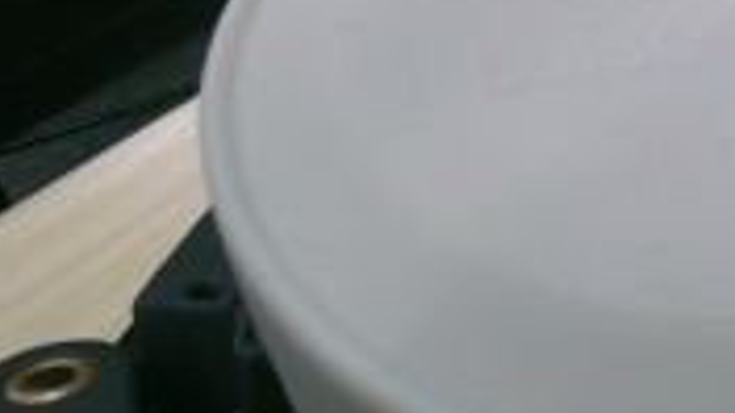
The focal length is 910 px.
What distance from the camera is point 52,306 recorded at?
40.8 cm

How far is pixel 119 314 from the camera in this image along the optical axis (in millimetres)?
403

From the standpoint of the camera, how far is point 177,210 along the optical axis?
0.431 meters

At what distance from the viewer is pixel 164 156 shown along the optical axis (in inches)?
17.67

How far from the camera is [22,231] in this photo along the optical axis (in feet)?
1.407
